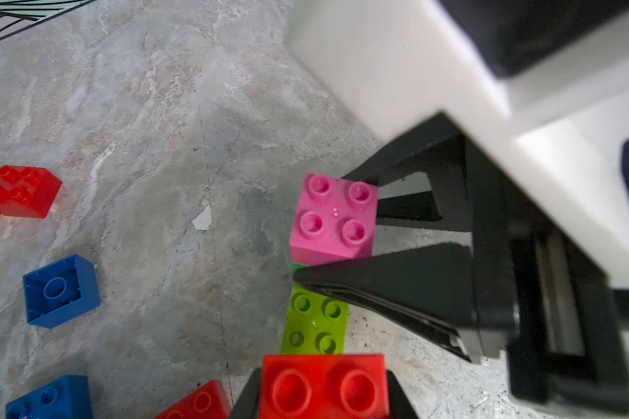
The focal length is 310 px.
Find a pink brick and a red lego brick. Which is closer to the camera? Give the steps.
Pink brick: pixel (336, 214), depth ~ 12.4 cm
Red lego brick: pixel (323, 399), depth ~ 7.8 cm
Comparison: 7.8 < 12.4
Closer to the camera: red lego brick
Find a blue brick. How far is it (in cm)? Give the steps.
Location: (60, 289)
Edges: (48, 265), (71, 319)
Apparent size = sqrt((71 - 48)**2 + (319 - 265)**2) = 59 px
Actual size ~ 3.7 cm
Distance = focal length * actual size / apparent size = 310 * 3.7 / 59 = 19.4 cm
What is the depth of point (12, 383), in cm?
18.9
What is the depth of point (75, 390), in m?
0.18
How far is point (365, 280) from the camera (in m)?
0.11
